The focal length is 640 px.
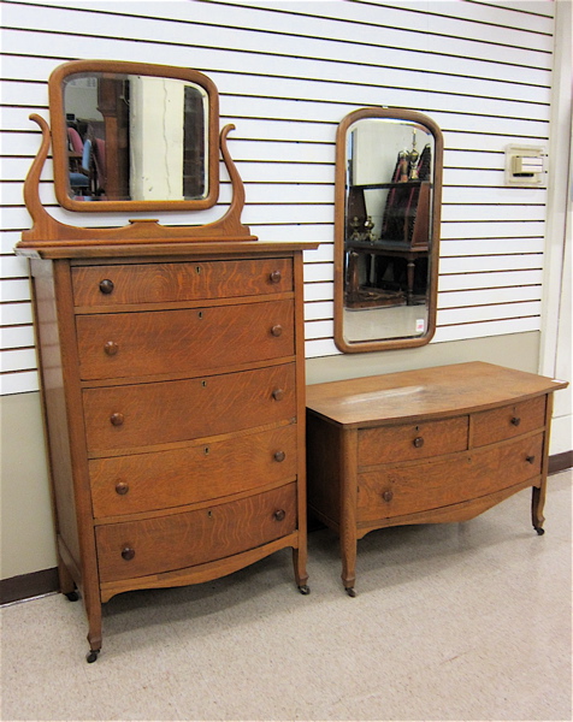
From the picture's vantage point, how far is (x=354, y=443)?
8.98 feet

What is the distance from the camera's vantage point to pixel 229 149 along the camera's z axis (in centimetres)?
290

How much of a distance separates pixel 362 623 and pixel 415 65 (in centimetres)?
273

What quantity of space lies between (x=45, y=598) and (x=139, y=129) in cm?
209

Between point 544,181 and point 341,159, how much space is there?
1521 millimetres

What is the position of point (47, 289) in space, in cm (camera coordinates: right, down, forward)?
(-86, -26, 230)

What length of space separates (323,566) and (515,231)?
2.28 metres

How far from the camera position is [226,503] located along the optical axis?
2.56 metres

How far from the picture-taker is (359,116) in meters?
3.15

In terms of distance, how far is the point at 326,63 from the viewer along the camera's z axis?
308 cm

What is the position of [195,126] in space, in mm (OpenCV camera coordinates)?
(-393, -1013, 2771)

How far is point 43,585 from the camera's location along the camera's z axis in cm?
287

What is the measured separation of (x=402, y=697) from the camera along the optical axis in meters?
2.22

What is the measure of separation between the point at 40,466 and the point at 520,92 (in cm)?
330

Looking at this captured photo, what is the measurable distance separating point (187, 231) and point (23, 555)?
1597mm

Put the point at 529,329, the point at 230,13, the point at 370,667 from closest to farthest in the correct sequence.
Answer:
1. the point at 370,667
2. the point at 230,13
3. the point at 529,329

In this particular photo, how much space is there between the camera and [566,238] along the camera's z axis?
4012 mm

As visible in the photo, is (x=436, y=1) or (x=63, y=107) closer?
(x=63, y=107)

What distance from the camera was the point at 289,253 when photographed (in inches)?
101

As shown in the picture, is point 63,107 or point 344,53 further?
point 344,53

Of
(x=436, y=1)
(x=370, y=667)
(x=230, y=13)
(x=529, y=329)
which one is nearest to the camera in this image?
(x=370, y=667)

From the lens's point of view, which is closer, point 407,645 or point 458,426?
point 407,645

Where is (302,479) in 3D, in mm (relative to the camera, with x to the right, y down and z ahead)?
(71, 515, 2779)
